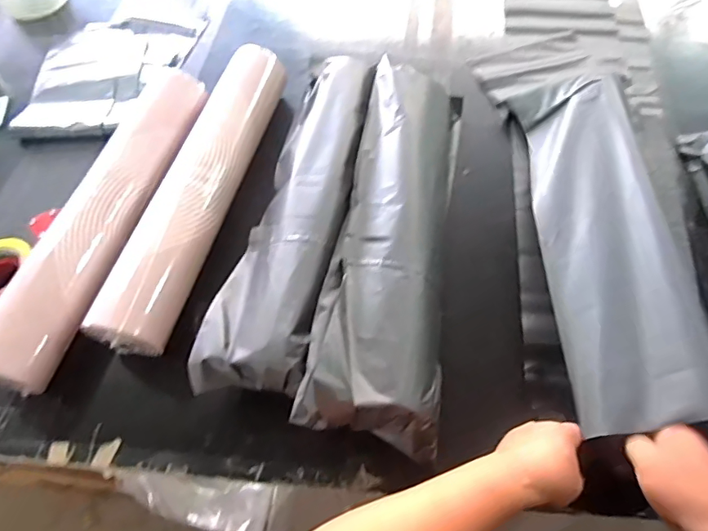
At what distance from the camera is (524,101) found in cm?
76.0

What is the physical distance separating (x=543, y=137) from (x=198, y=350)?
1.821 feet

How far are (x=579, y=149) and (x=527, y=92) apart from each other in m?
0.193

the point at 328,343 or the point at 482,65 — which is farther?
the point at 482,65

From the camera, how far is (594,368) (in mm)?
475

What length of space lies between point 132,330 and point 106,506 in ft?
3.505

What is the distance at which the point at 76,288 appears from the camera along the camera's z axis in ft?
2.072

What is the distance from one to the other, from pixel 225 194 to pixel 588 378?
0.517 metres

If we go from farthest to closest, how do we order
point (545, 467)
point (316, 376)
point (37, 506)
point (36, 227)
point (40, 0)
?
point (37, 506) > point (40, 0) > point (36, 227) > point (316, 376) > point (545, 467)

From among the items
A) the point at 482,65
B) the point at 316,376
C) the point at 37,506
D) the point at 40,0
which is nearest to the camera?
the point at 316,376

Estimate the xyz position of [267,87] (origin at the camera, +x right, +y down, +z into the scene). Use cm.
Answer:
(-13.6, -28.3, 78.5)

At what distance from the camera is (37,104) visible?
0.899m

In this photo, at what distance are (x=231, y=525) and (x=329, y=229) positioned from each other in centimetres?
72.5

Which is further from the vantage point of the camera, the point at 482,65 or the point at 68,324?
the point at 482,65

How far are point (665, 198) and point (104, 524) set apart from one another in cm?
153.3

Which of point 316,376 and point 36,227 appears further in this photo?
point 36,227

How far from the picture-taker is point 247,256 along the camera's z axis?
635 mm

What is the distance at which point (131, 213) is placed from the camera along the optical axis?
2.261ft

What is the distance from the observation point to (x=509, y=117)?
0.773 meters

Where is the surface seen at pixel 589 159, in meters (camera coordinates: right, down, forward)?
(0.309, -0.139, 0.613)

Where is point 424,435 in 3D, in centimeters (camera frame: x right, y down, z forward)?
(7.3, 17.6, 49.7)

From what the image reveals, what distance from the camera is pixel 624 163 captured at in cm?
58.3

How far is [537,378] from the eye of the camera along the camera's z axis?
0.553 metres
